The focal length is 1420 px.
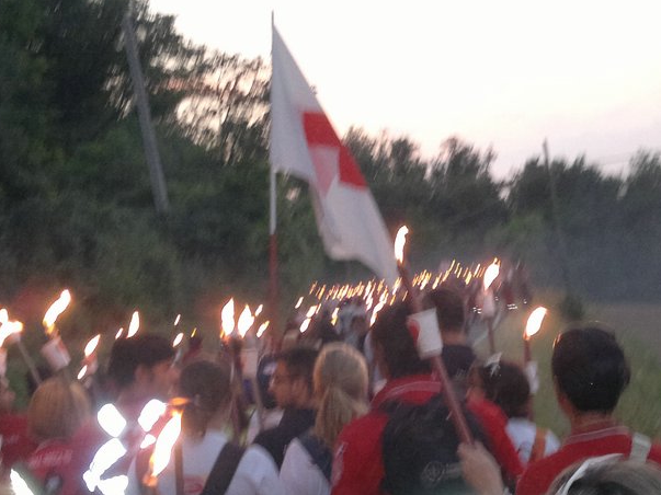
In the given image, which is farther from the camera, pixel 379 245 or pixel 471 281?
pixel 471 281

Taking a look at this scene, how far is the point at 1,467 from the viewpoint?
6.59m

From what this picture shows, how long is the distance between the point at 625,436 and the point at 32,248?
2537cm

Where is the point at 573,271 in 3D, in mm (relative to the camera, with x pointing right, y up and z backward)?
(8063, -772, -46668)

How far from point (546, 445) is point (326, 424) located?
90 centimetres

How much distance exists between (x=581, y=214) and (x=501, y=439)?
1704 inches

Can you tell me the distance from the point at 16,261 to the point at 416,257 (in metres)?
23.7

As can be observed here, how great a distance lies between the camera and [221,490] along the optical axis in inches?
201

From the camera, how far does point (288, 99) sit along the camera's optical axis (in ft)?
18.6

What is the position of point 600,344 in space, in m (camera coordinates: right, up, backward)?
(0.79, -0.28, -4.12)

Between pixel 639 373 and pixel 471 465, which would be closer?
pixel 471 465

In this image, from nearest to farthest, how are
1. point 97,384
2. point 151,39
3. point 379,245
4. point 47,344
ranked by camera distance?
1. point 379,245
2. point 47,344
3. point 97,384
4. point 151,39

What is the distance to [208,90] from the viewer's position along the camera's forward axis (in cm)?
4485

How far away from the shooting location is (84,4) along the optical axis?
128 ft

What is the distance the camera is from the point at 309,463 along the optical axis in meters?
5.72

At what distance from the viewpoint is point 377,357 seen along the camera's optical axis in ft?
17.0

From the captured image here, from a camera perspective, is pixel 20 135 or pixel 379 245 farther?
pixel 20 135

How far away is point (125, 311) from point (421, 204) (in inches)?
817

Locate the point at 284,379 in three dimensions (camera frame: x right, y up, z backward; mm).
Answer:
(-213, -617, -6643)

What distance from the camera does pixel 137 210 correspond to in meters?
39.8

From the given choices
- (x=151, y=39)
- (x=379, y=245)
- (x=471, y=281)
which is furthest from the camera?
(x=151, y=39)

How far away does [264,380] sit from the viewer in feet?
41.2

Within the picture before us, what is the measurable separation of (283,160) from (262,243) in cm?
3270
